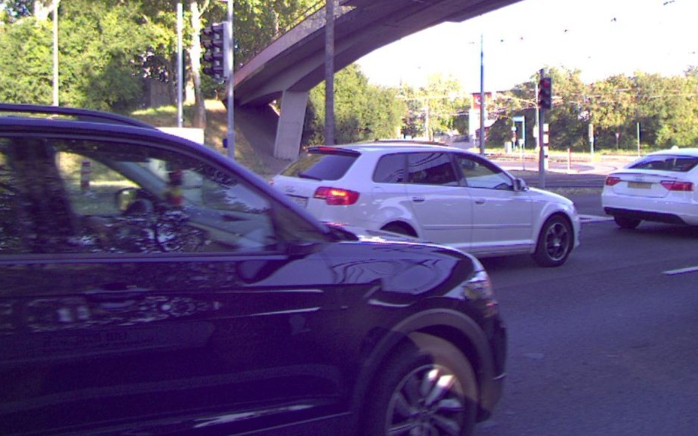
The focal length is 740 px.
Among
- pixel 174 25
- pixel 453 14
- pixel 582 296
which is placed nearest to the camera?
pixel 582 296

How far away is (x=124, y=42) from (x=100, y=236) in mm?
36280

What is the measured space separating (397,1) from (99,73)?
58.6ft

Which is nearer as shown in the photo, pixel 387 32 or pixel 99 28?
pixel 387 32

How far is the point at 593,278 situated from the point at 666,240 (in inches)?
142

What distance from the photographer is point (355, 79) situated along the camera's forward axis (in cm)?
5194

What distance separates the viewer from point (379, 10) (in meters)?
28.6

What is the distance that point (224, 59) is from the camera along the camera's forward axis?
15062mm

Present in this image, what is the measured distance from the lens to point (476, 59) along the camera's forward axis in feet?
119

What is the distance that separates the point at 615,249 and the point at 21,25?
3377 cm

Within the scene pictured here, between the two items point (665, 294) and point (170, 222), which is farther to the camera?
point (665, 294)

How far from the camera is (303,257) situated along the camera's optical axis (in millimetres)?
2926

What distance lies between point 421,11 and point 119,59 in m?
18.8

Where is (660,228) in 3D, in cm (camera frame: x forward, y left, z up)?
(1287, -533, -15)

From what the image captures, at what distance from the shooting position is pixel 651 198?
1187 centimetres

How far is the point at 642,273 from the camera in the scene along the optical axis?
8801 mm

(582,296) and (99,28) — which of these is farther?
(99,28)

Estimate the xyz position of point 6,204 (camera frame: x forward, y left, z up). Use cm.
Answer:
(246, 115, 4)

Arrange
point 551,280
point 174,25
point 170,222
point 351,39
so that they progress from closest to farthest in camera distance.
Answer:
1. point 170,222
2. point 551,280
3. point 351,39
4. point 174,25

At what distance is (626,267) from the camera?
9161 millimetres

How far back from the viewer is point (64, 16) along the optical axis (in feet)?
123

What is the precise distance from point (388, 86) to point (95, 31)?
21802mm

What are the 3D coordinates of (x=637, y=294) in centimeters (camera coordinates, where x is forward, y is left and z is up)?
(769, -293, -73)
